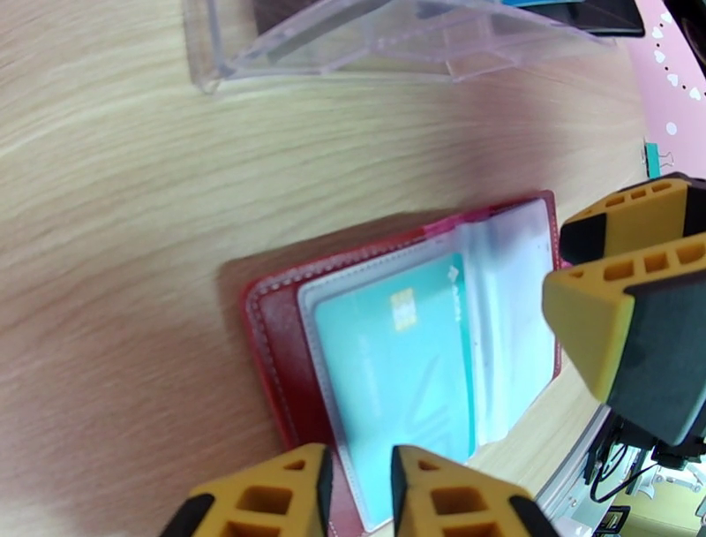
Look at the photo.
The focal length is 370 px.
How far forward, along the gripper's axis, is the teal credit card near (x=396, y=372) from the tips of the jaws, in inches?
0.9
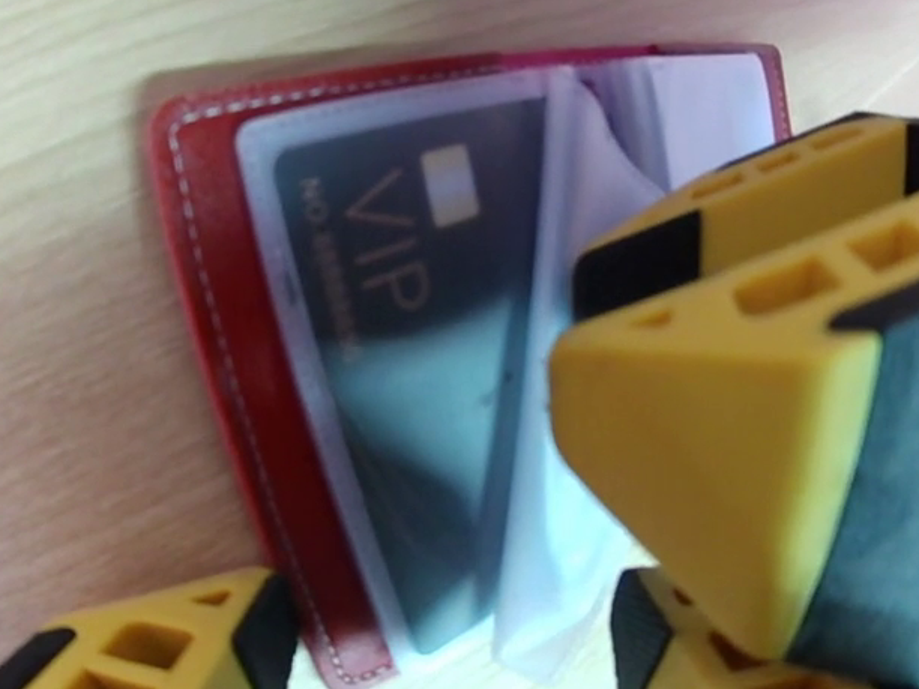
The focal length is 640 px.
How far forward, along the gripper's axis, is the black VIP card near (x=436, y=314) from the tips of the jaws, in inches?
1.1
